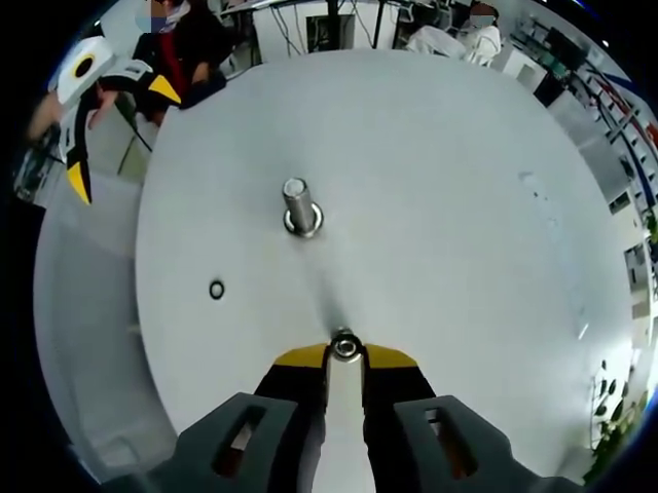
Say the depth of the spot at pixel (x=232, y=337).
The spot at pixel (x=232, y=337) has a depth from the camera of 0.173 meters.
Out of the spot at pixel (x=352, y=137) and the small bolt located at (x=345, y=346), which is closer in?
When the spot at pixel (x=352, y=137) and the small bolt located at (x=345, y=346) are compared by distance to the camera, the closer is the small bolt located at (x=345, y=346).
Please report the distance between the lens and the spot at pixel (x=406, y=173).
The spot at pixel (x=406, y=173) has a depth from the camera of 0.227 meters.
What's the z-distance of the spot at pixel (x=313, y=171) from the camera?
The camera sees the spot at pixel (x=313, y=171) at a depth of 0.226 meters.
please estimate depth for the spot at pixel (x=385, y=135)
The range from the camera to the spot at pixel (x=385, y=135) is 0.246 meters.
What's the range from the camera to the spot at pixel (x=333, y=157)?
In camera coordinates, the spot at pixel (x=333, y=157) has a depth of 0.232 meters.
